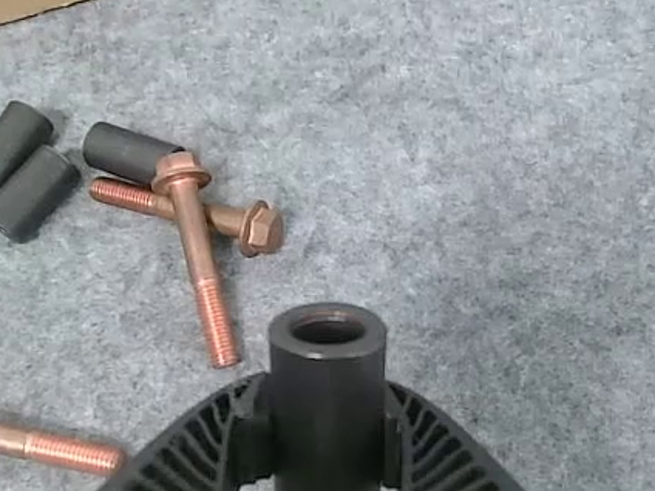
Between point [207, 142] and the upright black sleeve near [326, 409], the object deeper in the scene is point [207, 142].
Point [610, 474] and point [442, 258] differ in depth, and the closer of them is point [610, 474].
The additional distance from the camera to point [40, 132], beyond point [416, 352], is 43 mm.
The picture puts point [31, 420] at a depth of 236 mm.
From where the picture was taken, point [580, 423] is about 216 mm away.
